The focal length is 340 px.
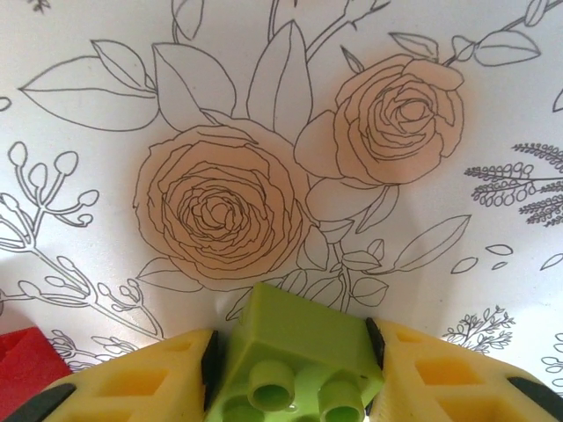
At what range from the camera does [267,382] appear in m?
0.07

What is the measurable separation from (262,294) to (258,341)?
13mm

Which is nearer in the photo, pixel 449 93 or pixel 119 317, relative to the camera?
pixel 449 93

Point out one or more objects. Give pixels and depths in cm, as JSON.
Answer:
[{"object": "green brick", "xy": [299, 347], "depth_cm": 7.4}]

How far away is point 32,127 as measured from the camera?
6.8cm

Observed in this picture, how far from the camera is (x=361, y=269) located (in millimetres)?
83

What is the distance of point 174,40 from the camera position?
0.06 meters

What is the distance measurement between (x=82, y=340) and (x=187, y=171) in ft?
0.20

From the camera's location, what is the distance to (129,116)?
67 mm

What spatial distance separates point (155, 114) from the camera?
67 mm

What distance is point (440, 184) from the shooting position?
7.4cm

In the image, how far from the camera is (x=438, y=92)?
66 mm

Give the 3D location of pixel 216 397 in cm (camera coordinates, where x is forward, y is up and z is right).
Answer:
(8.0, -4.4, -1.6)

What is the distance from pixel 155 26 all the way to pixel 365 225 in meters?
0.06

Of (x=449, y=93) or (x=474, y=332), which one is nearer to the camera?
(x=449, y=93)

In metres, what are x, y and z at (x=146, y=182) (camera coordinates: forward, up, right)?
(0.073, 0.006, -0.029)

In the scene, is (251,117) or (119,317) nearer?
(251,117)

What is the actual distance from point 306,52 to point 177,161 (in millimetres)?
33
